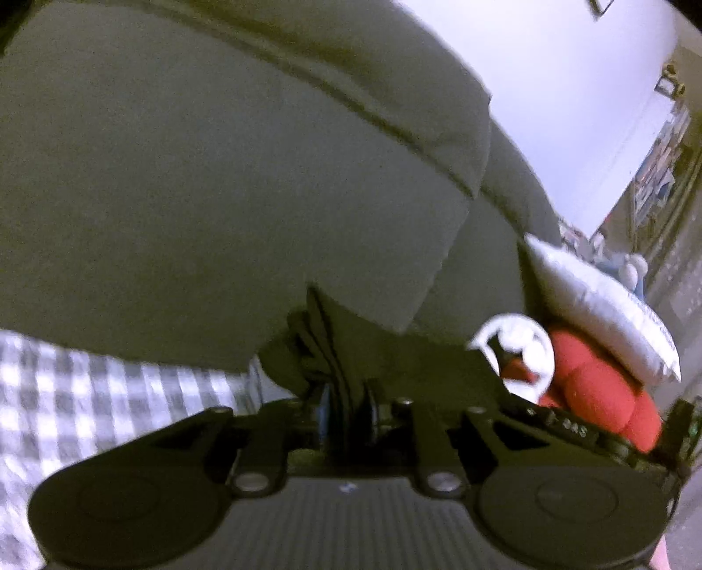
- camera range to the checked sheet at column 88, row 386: 0.183 m
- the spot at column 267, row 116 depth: 0.212 m
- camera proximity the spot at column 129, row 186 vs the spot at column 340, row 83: the spot at column 129, row 186
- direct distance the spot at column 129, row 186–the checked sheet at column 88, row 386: 0.147 m
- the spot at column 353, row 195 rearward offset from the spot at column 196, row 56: 0.098 m
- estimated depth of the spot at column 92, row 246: 0.165 m
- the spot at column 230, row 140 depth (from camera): 0.198 m
